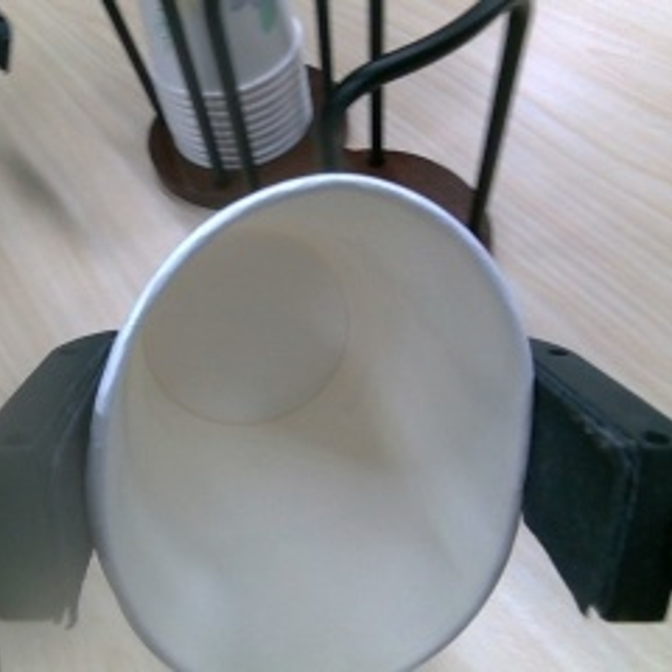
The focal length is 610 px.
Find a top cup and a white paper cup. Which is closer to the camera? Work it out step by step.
Top cup: pixel (256, 49), depth ≈ 25.5 cm
White paper cup: pixel (309, 427), depth ≈ 15.5 cm
Depths: 15.5 < 25.5
Closer to the camera: white paper cup
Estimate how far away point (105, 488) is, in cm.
7.7
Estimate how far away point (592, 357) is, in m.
0.23
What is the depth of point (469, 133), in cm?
30.3
